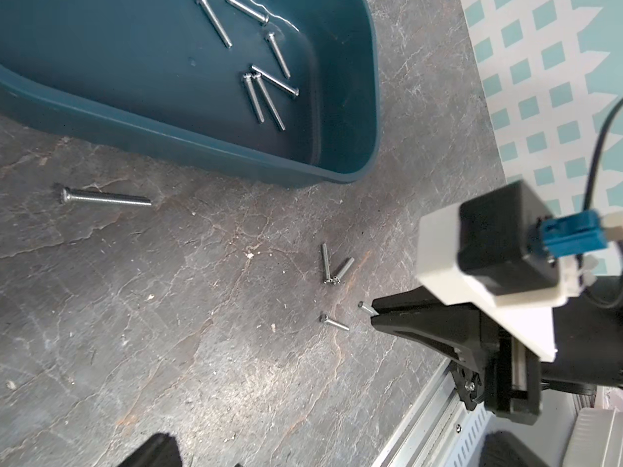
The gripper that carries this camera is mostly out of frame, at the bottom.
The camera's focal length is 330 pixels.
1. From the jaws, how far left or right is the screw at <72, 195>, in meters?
Estimate: 0.132 m left.
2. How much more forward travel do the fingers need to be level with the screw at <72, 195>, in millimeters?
Looks like 108 mm.
